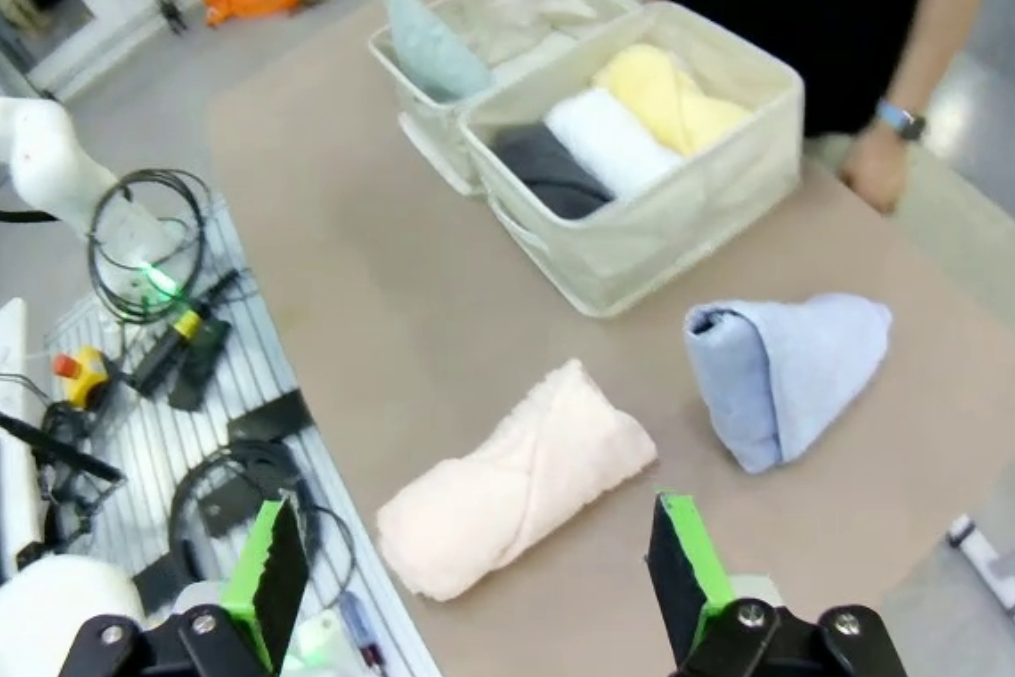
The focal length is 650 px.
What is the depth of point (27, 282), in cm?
272.4
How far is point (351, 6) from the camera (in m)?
2.947
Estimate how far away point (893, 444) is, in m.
0.465
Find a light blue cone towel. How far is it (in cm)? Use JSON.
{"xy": [786, 373], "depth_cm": 39.7}
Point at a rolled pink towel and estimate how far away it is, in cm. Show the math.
Position in the image: (515, 478)
Endpoints: (398, 576), (613, 408)
Apparent span = √((613 - 398)² + (576 - 408)²) = 273 px
True span ≈ 21.0 cm
Depth = focal length × true span / apparent span = 650 × 21.0 / 273 = 50.0 cm
